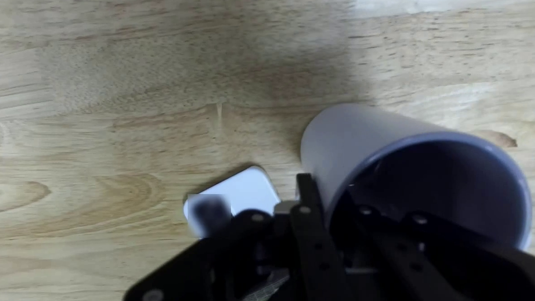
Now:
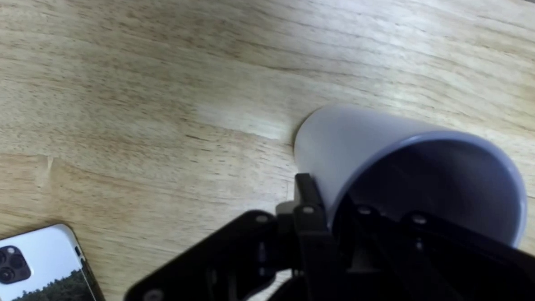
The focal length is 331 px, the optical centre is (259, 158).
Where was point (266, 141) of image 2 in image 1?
[438, 15]
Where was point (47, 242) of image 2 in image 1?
[237, 189]
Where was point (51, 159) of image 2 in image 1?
[220, 105]
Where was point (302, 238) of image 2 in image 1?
on the gripper
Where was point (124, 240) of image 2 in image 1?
hidden
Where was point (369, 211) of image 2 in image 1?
on the gripper
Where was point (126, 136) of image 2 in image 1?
[288, 58]
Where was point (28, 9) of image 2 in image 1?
out of view
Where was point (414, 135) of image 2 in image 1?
moved
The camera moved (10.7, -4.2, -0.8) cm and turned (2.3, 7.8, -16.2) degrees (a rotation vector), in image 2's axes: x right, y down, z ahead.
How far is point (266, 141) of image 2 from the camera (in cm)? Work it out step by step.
Match in image 1: (438, 15)
Lens distortion: small
Corrected for the turn = (438, 15) rotated by (-2.3, -7.8, 16.2) degrees = (410, 84)
Shift in x = 410 - 266 = 144 px
Pixels from centre = 410 - 259 = 151 px
Depth = (focal length * move right - pixels from centre * move ahead) / shift = (331 * 10.7 - 151 * (-0.8)) / 144 = (3541.7 - (-120.8)) / 144 = 3662.5 / 144 = 25.4 cm
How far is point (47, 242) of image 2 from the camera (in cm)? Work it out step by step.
Match in image 1: (237, 189)
Lens distortion: small
Corrected for the turn = (237, 189) rotated by (-2.3, -7.8, 16.2) degrees = (182, 189)
Shift in x = 182 - 47 = 135 px
Pixels from centre = 182 - 259 = -77 px
Depth = (focal length * move right - pixels from centre * move ahead) / shift = (331 * 10.7 - (-77) * (-0.8)) / 135 = (3541.7 - 61.6) / 135 = 3480.1 / 135 = 25.8 cm
